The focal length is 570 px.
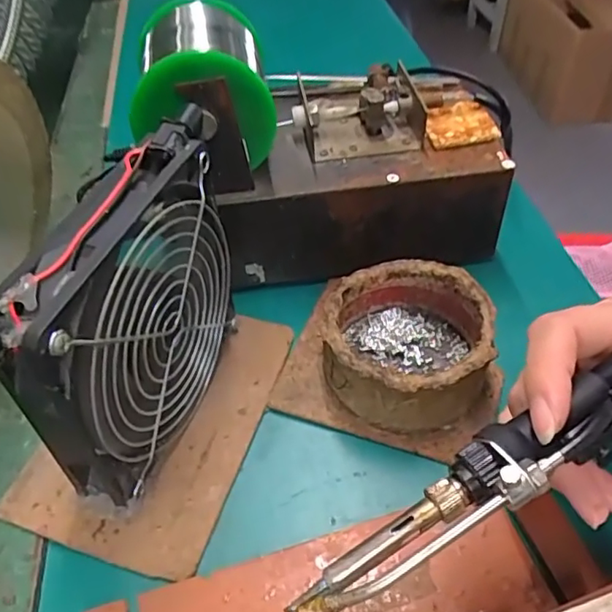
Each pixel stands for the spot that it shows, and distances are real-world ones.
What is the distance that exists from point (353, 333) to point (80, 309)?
166 millimetres

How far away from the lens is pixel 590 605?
0.188 m

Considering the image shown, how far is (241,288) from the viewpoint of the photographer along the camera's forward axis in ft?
1.147

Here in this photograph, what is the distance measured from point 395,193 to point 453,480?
16.9cm

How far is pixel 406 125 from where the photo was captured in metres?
0.338

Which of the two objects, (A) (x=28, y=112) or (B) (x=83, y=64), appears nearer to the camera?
(A) (x=28, y=112)

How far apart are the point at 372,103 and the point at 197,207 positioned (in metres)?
0.133

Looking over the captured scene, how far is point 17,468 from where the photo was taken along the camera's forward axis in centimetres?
27.5

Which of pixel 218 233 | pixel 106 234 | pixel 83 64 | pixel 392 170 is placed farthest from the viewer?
pixel 83 64

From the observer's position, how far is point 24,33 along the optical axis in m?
0.476

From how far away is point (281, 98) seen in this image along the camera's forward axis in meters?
0.371

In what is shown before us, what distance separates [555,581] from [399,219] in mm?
191

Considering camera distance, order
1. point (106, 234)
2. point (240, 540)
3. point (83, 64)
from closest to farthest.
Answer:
point (106, 234), point (240, 540), point (83, 64)

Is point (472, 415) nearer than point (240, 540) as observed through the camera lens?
No

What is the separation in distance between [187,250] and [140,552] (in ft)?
0.431

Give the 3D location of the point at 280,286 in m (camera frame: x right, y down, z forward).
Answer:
(-0.016, -0.012, 0.353)

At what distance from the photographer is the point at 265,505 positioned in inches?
10.15

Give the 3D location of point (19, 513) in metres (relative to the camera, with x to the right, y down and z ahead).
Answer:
(-0.129, 0.094, 0.257)

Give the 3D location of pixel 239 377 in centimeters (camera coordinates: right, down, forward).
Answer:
(-3.6, 3.8, 30.5)

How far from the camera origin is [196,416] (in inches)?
11.27

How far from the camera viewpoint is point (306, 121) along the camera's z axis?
1.076ft

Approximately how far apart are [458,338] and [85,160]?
32.5 cm

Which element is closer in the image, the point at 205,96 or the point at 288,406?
the point at 205,96
